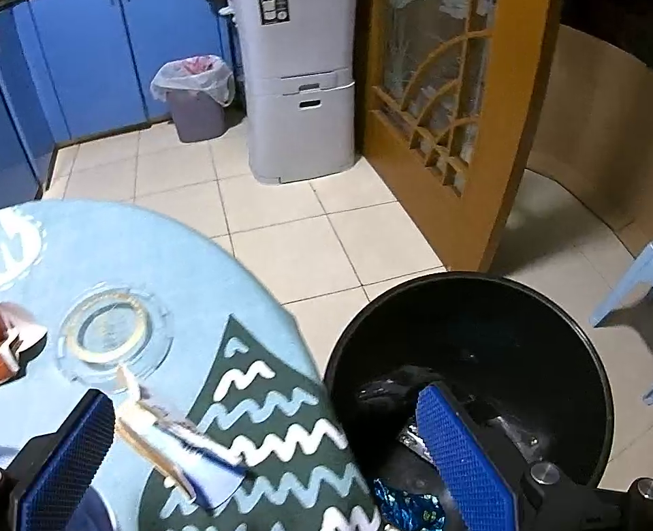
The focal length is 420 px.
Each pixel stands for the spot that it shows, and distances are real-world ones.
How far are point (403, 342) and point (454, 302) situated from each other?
56 millimetres

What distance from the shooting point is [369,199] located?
1.306 meters

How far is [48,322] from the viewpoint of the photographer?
0.249m

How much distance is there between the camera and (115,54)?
53.79 inches

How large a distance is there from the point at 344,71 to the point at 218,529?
122.5 centimetres

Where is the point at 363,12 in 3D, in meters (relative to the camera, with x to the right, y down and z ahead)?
(0.136, -0.758, 1.096)

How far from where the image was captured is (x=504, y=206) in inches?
32.57

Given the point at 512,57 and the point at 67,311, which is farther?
the point at 512,57

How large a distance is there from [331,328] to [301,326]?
2.70 inches

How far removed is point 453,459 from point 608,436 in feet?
0.739

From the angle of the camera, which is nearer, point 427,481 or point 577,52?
point 427,481

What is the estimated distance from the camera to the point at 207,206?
127.0 centimetres

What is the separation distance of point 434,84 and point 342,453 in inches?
37.48

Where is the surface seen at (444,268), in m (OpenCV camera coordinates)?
(0.324, 0.006, 1.109)

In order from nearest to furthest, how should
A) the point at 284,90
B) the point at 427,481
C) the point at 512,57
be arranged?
the point at 427,481 → the point at 512,57 → the point at 284,90

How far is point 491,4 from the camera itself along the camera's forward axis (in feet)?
2.122

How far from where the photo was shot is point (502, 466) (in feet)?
0.248

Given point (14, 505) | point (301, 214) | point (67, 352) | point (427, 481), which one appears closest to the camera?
point (14, 505)

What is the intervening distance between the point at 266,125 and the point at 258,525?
119.1 cm

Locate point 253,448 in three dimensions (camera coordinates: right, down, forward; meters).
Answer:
(-0.036, 0.097, 0.203)

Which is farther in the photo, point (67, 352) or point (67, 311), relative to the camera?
point (67, 311)

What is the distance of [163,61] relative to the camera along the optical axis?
146.3 cm

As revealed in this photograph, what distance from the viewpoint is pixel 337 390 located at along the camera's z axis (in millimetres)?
284
